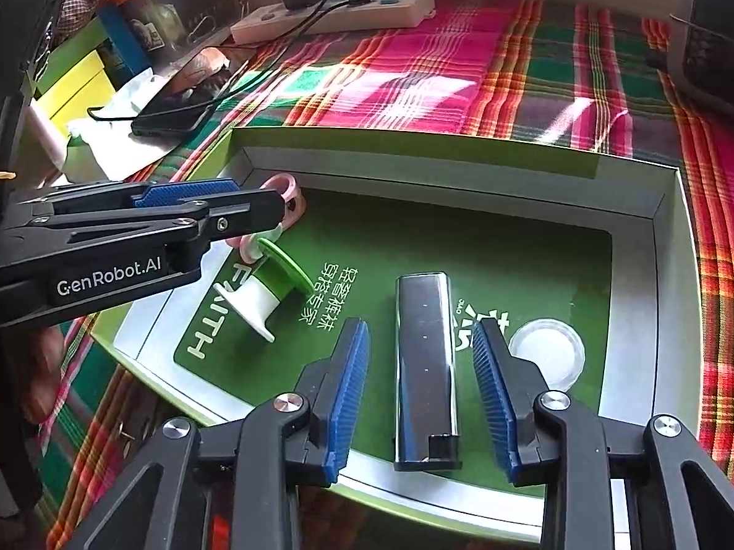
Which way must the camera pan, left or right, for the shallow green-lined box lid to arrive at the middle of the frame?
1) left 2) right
2
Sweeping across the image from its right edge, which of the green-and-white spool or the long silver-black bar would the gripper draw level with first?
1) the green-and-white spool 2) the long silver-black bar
2
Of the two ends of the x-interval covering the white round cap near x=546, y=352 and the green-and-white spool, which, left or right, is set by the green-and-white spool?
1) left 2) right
1
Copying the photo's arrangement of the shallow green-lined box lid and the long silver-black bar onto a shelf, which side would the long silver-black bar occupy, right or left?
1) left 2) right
1
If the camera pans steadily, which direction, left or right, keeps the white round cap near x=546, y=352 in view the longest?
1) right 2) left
1
